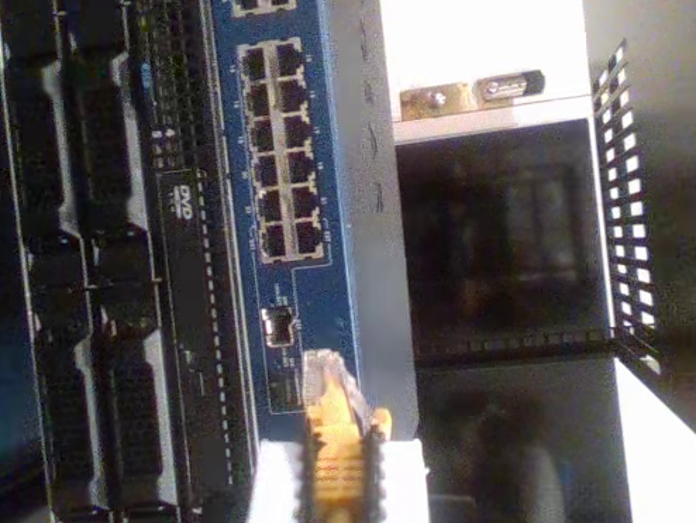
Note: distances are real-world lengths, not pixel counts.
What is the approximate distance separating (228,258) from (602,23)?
41.8 centimetres

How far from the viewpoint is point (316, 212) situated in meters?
0.341

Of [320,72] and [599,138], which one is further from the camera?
[599,138]

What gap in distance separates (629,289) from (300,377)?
36.6 centimetres

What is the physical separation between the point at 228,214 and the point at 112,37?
82 millimetres

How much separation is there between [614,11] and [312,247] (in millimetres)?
345

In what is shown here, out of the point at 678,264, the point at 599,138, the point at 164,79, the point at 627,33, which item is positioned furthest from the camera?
the point at 599,138

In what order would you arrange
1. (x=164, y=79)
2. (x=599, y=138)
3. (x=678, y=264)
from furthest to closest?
(x=599, y=138) → (x=678, y=264) → (x=164, y=79)

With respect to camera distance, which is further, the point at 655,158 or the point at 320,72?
the point at 655,158

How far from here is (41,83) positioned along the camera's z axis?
343 millimetres

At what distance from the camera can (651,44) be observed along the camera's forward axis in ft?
1.533

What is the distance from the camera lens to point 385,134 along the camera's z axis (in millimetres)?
487

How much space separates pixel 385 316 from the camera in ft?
1.385

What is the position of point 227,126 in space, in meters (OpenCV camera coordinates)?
(-0.048, -0.054, 0.345)

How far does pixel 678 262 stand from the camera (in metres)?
0.455

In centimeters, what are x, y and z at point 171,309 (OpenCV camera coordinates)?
(-7.0, 1.9, 33.9)

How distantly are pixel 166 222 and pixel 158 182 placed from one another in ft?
0.052

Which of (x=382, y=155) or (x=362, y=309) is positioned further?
(x=382, y=155)

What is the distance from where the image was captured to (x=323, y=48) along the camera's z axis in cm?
33.9

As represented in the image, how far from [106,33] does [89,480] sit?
6.95 inches

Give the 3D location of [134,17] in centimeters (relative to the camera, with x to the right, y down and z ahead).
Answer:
(-8.3, -9.5, 33.8)

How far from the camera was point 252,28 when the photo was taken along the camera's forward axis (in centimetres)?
34.2

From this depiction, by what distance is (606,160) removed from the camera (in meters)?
0.677
